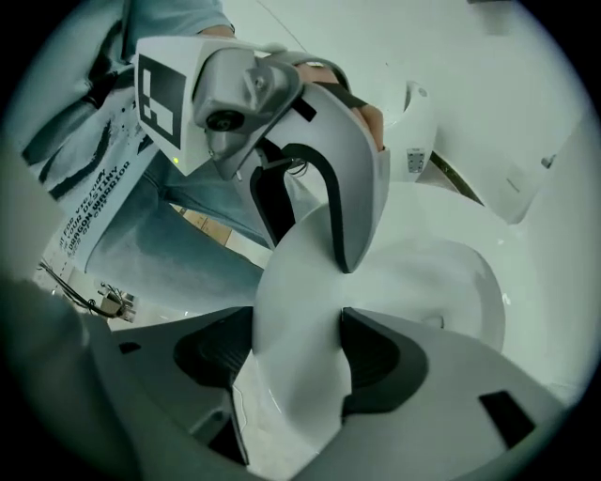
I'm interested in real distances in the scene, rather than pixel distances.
Based on this photo, what's the distance between the spot at pixel (x=369, y=163) and the spot at pixel (x=343, y=237)? Reply in plain English. -> About 52 mm, straight-line.
So how far is the spot at pixel (x=350, y=249) from the spot at pixel (x=346, y=200)? Reply in plain English. -> Estimated: 37 mm.
What's the straight distance from the spot at pixel (x=268, y=129) over to the spot at pixel (x=351, y=167)? Reply in plain English. -> Roughly 62 mm in a straight line.
